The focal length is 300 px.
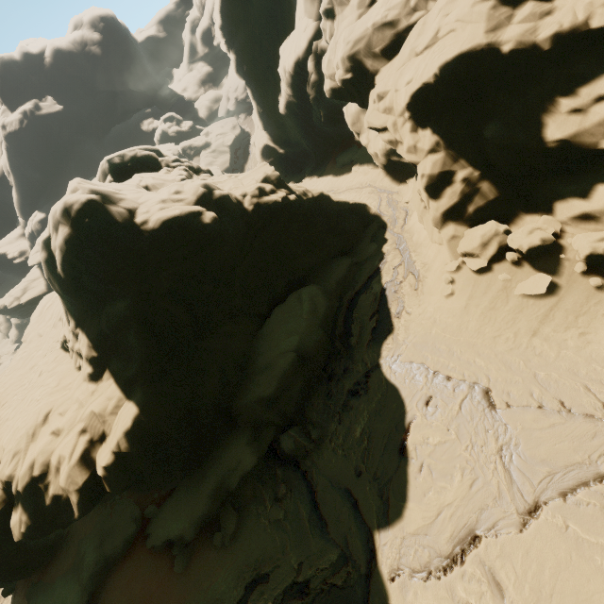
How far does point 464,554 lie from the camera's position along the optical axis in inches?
288

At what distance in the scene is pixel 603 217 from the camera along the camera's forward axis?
31.1 feet

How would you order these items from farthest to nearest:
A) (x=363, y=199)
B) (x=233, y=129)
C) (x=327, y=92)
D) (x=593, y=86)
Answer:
(x=233, y=129), (x=363, y=199), (x=327, y=92), (x=593, y=86)

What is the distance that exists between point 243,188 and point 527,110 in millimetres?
11607

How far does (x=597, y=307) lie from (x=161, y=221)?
14.1 m

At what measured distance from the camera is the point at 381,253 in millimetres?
17453

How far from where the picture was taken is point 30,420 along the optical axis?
11.9m

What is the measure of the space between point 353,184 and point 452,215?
673 inches

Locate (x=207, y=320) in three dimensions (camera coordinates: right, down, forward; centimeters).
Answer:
(-437, 85, 1391)

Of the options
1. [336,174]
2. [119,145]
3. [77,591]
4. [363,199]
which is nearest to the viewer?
[77,591]

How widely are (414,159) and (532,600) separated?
1397 cm

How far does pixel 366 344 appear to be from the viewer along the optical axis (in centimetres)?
1341

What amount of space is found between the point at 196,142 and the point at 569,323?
6139 cm

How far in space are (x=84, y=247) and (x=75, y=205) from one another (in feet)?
4.47

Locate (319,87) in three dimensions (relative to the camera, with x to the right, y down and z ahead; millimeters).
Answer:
(1468, -18051, 25391)

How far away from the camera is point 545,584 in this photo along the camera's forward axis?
20.8 feet

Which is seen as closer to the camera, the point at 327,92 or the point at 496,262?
the point at 496,262

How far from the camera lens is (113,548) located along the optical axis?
39.6 ft

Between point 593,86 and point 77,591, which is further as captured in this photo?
point 77,591

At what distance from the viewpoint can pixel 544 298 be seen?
9812mm

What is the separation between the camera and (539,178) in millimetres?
10750

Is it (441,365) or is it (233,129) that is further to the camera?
(233,129)

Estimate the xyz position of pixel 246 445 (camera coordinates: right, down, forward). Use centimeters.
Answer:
(-223, 582, 1221)
